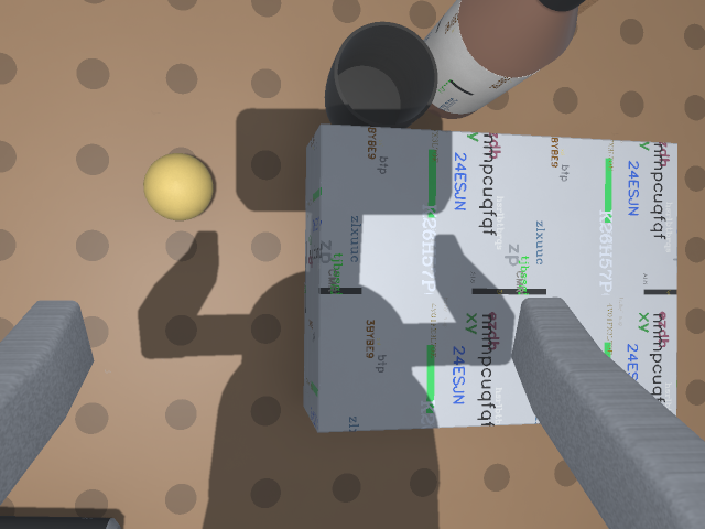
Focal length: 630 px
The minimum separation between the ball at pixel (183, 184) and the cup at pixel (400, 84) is 8.4 centimeters.
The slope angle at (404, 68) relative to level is 86°.
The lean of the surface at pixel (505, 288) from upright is 90°.
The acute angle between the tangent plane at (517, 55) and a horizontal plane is 62°.
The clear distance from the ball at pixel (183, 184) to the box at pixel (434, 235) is 5.9 centimeters.
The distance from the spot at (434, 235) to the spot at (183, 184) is 14.7 centimeters.
